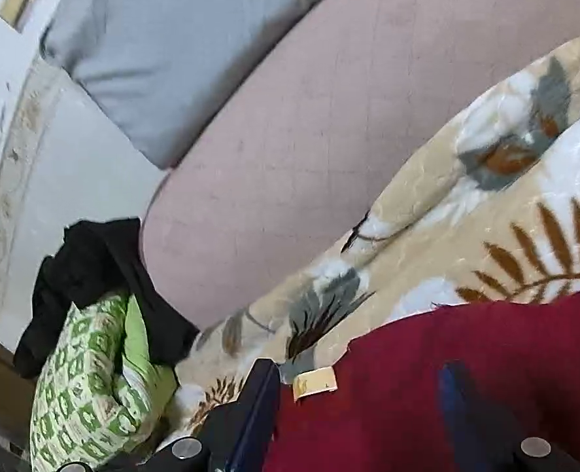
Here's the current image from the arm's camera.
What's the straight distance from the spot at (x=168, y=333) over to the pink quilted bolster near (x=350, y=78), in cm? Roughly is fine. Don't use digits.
Thirty-seven centimetres
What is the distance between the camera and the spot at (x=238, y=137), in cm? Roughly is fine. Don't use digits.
Forty-two centimetres
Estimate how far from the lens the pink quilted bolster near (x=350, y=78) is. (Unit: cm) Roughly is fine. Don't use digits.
Thirty-four centimetres
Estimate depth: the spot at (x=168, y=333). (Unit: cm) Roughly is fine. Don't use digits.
Fifty centimetres
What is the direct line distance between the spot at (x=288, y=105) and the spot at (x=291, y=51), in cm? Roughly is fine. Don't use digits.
Seven centimetres
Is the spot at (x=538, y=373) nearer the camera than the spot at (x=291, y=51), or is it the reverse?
The spot at (x=538, y=373)
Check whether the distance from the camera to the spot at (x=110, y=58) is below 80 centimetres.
Yes
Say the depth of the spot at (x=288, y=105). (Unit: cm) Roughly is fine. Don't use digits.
Thirty-eight centimetres
